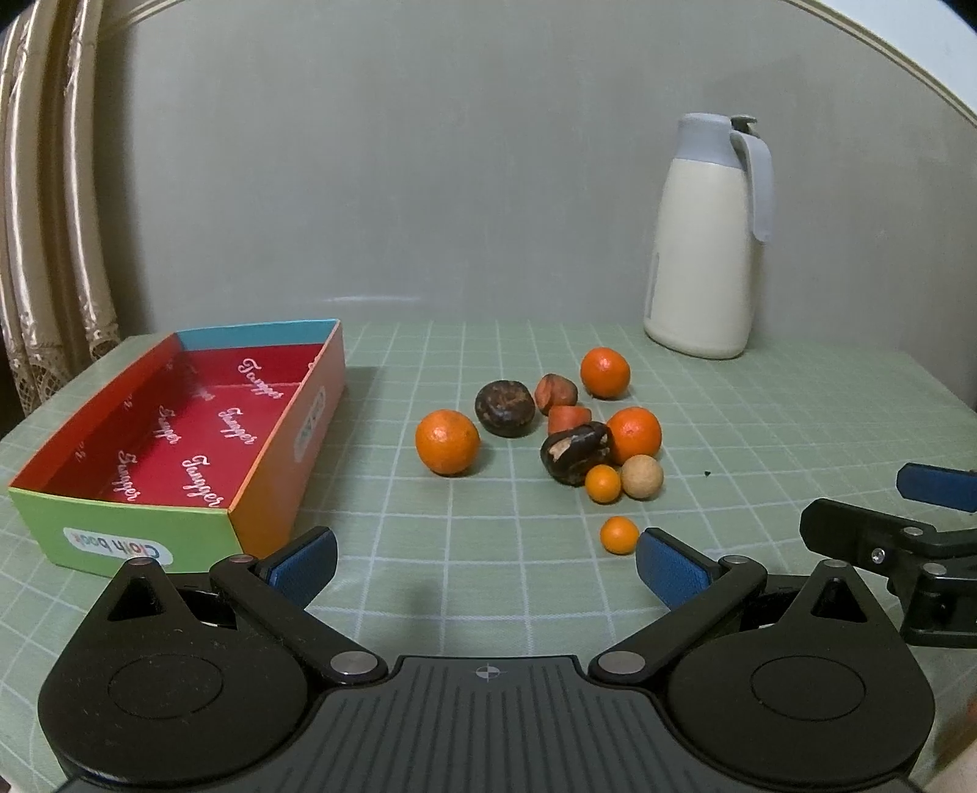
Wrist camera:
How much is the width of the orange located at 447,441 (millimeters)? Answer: 39
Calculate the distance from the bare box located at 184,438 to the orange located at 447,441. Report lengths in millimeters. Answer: 209
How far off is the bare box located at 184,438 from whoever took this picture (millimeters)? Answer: 289
